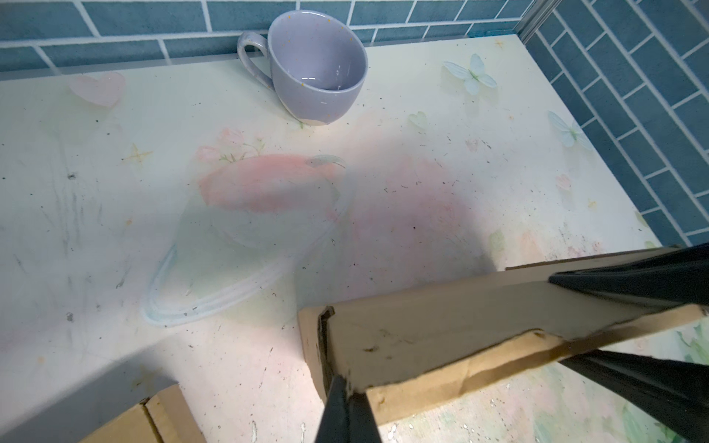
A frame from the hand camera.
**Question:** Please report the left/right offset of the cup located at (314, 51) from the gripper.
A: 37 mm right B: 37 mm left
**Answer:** B

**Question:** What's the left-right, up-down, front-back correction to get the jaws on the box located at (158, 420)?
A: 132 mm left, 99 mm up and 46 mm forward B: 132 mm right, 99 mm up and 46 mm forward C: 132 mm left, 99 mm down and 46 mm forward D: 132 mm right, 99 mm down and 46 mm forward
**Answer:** C

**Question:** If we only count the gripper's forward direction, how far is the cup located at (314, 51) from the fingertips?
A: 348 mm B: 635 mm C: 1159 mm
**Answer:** A

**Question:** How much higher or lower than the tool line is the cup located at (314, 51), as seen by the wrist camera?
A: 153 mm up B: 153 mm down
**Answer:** A

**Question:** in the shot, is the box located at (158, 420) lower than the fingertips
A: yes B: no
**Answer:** A

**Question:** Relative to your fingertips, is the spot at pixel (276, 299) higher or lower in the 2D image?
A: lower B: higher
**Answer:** B

